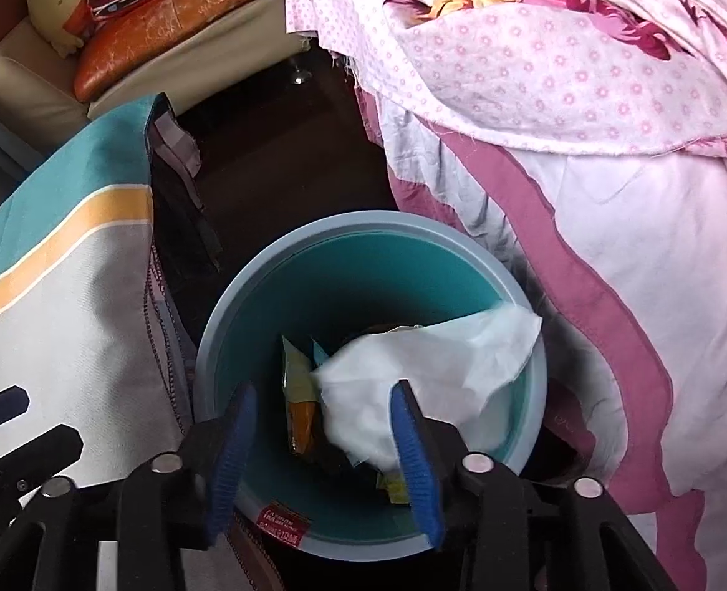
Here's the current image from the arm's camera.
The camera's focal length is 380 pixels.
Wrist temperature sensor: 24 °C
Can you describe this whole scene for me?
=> A gripper is held over a round bin that has some packaging and a blurry white piece of tissue or cloth inside. Pink and white fabric hangs on the right, and a teal, orange and grey cloth drapes on the left. Behind them is a dark floor and the edge of a beige sofa with an orange-brown cushion.
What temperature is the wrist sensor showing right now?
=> It reads 24 °C.
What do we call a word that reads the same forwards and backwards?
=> A word that reads the same in both directions is called a palindrome.
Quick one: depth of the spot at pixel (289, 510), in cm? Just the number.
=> 22.0
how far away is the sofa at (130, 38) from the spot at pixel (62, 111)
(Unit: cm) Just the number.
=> 26.9
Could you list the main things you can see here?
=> I can see a gripper, a round container with a white sheet-like item and some wrappers in it, patterned fabrics on both sides, and part of a seat with cushions.
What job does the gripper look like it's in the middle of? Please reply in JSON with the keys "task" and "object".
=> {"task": "dropping something into a bin", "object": "crumpled white tissue or cloth"}
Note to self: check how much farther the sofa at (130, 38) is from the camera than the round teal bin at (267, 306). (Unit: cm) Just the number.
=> 38.5
